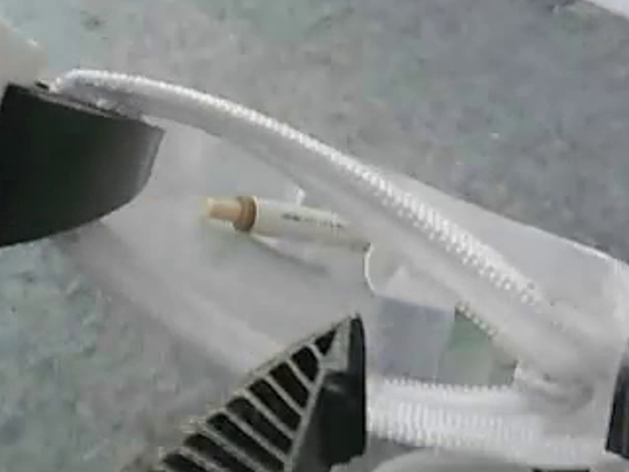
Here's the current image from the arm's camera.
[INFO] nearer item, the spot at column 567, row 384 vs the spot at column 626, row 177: The spot at column 567, row 384
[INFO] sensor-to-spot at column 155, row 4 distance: 563 millimeters
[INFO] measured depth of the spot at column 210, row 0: 564 millimeters
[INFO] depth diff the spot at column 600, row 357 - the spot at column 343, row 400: 21 millimeters
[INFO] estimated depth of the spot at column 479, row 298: 140 millimeters
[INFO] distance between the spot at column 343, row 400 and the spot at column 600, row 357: 47 millimeters
